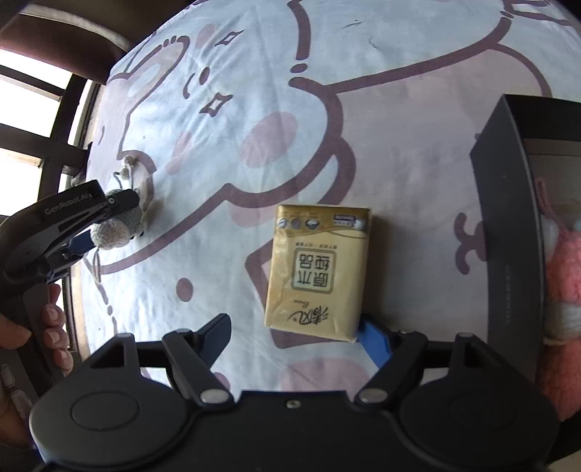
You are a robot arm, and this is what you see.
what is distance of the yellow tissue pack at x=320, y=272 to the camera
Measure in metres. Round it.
about 0.12 metres

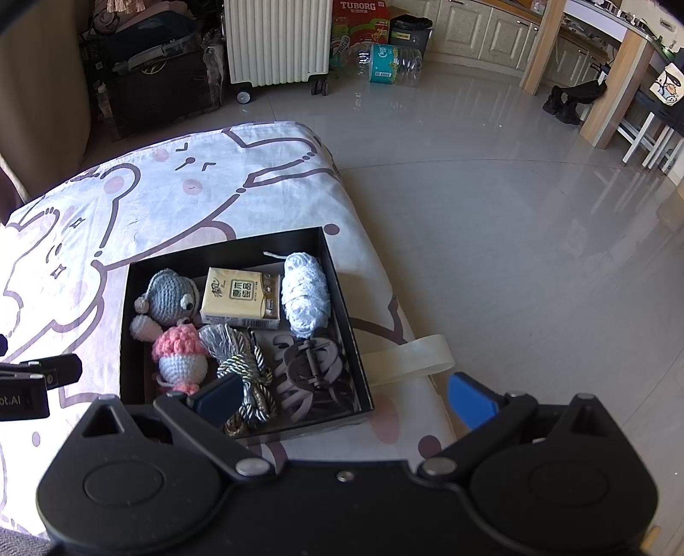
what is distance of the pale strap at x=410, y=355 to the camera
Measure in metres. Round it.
about 0.30 metres

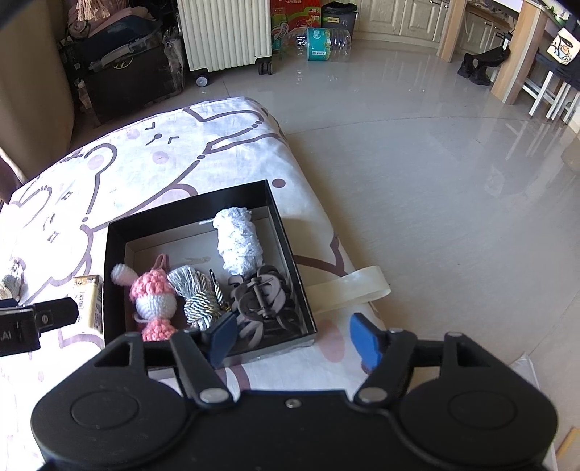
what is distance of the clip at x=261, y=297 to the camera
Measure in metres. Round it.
about 0.24 metres

